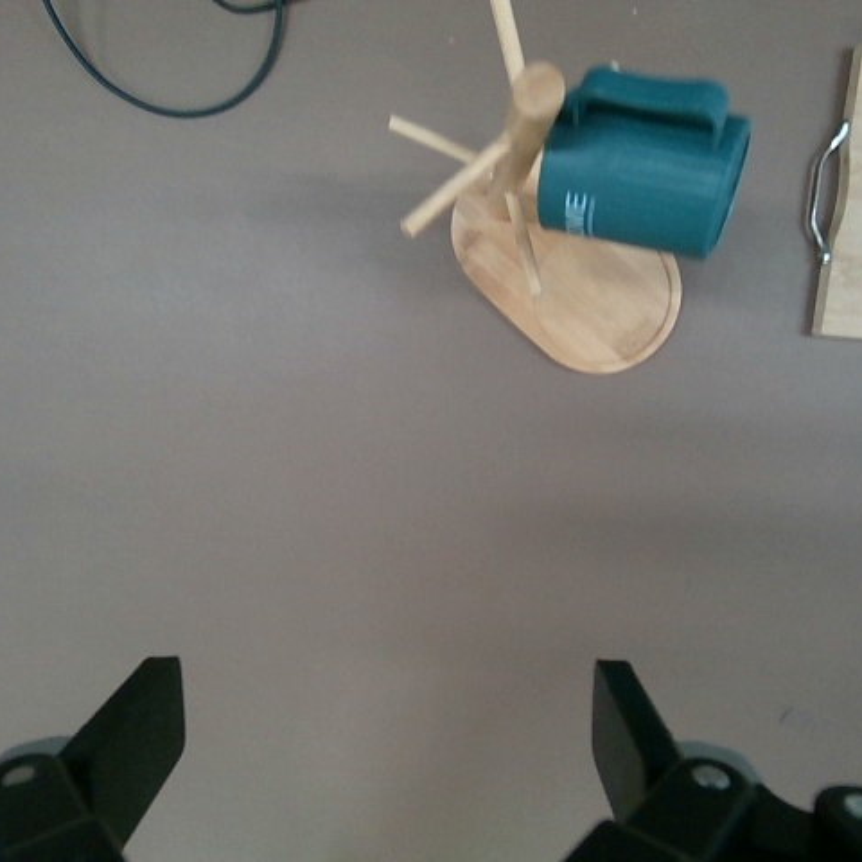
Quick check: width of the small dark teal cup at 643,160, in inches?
4.0 in
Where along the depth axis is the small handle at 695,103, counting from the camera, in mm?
333 mm
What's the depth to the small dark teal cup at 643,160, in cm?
36.1 cm
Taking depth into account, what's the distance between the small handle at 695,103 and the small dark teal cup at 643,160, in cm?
3.7 cm
